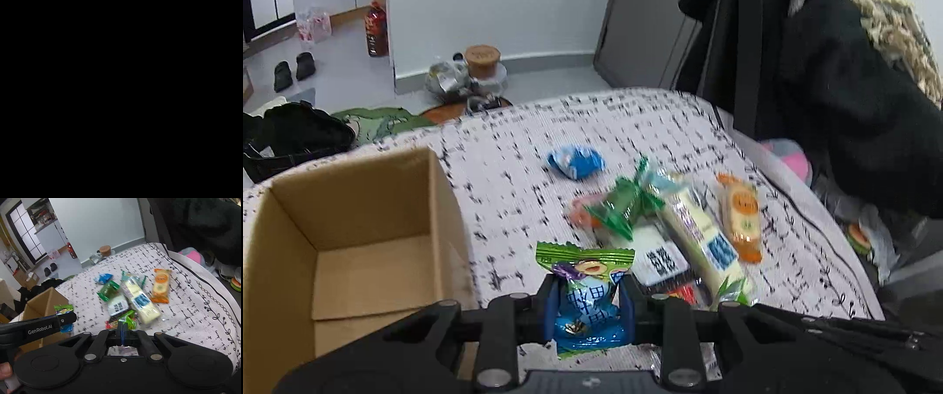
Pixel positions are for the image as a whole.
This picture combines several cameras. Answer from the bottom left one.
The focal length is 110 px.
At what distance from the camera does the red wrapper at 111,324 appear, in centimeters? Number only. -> 26
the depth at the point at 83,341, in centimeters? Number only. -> 7
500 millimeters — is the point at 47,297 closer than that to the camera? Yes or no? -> yes
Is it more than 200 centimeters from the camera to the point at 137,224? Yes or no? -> no
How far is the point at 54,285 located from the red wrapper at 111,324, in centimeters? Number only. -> 107
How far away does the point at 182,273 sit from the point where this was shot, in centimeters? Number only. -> 27
